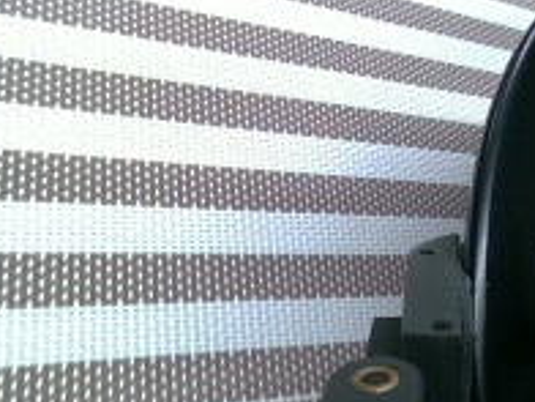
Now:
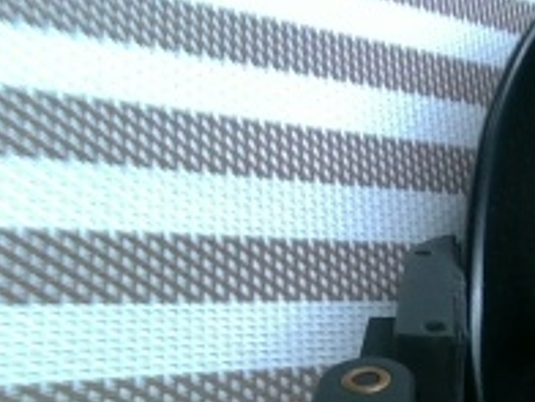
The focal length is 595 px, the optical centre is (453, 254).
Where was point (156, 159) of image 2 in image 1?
[138, 199]
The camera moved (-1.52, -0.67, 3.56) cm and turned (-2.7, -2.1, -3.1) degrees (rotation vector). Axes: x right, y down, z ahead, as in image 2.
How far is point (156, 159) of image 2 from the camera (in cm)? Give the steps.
Match in image 1: (138, 199)
Lens distortion: small
Corrected for the turn = (138, 199) rotated by (2.7, 2.1, 3.1) degrees = (168, 156)
Shift in x = 168 - 156 = 12 px
Pixels from centre = 168 - 453 = -285 px
Depth = (focal length * move right - pixels from centre * move ahead) / shift = (595 * (-1.52) - (-285) * 3.56) / 12 = (-904.4 - (-1014.6)) / 12 = 110.2 / 12 = 9.2 cm
